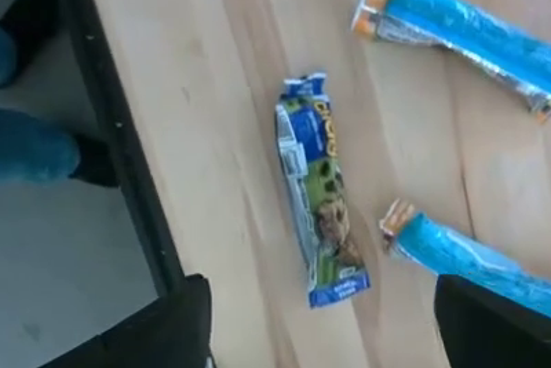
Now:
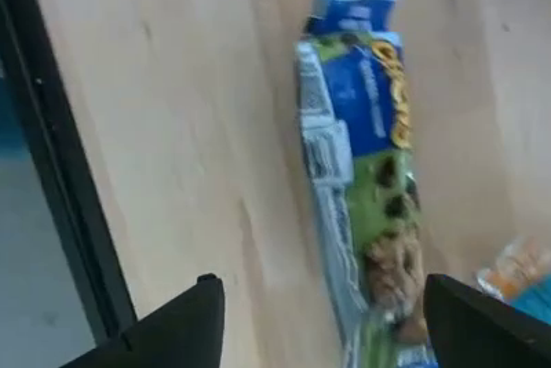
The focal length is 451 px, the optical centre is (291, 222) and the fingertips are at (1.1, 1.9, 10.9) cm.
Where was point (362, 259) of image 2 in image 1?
[315, 215]
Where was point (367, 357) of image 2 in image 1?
[321, 272]
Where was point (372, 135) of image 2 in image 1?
[316, 150]
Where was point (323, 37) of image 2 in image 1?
[288, 101]
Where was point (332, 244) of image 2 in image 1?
[298, 209]
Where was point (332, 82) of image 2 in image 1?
[294, 123]
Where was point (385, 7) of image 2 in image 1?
[320, 82]
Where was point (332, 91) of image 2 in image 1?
[295, 128]
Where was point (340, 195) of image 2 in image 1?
[302, 182]
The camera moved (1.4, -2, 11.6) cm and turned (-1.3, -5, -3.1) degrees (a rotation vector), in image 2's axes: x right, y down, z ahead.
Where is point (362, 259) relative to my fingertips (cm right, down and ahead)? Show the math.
In image 1: (315, 215)
Lens distortion: small
Without the rotation = (315, 215) rotated by (1.3, 5, 3.1) degrees = (355, 207)
Shift in y = 207 - 259 = -52 px
Pixels from centre = 207 - 222 = -15 px
Depth = (focal length · move down - pixels from centre · move ahead) / shift = (451 · (-2) - (-15) · 11.6) / (-52) = (-902 - (-174)) / (-52) = -728 / (-52) = 14.0 cm
Right of the camera = (x - centre x) · depth / focal length = (362 - 291) · 14.0 / 451 = 2.2 cm
Down from the camera = (y - centre y) · depth / focal length = (259 - 222) · 14.0 / 451 = 1.1 cm
From the fingertips = (right, down, depth) - fingertips = (2.2, 1.1, 14.0) - (1.1, 1.9, 10.9) = (1.1, -0.8, 3.1) cm
Would closing now pinch that exact spot? no
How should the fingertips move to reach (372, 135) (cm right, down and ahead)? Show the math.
In image 1: (316, 150)
Lens distortion: small, but the point shifts too little to triangulate reliably
Estimated depth ≈ 12.6 cm
Right of the camera = (x - centre x) · depth / focal length = (372 - 291) · 12.6 / 451 = 2.3 cm
Down from the camera = (y - centre y) · depth / focal length = (135 - 222) · 12.6 / 451 = -2.4 cm
From the fingertips = (right, down, depth) - fingertips = (2.3, -2.4, 12.6) - (1.1, 1.9, 10.9) = (1.2, -4.3, 1.7) cm
Would closing now pinch that exact spot? no
